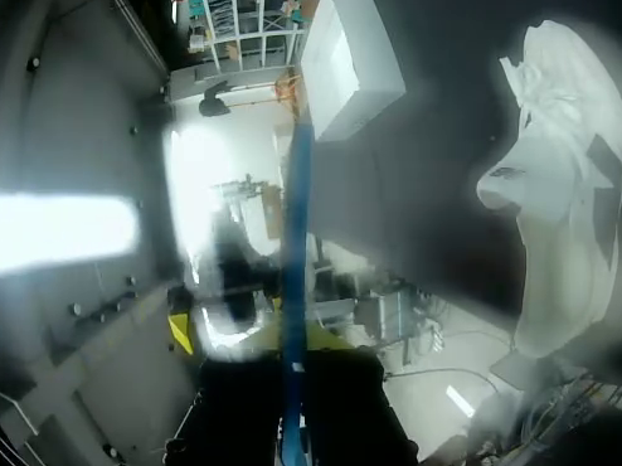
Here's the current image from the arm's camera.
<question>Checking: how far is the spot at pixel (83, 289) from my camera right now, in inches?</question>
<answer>91.5 in</answer>
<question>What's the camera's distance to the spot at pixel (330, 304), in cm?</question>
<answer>231.2 cm</answer>
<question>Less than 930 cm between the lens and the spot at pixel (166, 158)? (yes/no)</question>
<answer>Yes</answer>
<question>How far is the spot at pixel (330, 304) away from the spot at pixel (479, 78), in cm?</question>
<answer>222.0 cm</answer>
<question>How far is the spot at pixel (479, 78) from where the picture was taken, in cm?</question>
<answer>25.3 cm</answer>
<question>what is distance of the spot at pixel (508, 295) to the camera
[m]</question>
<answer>0.286 m</answer>
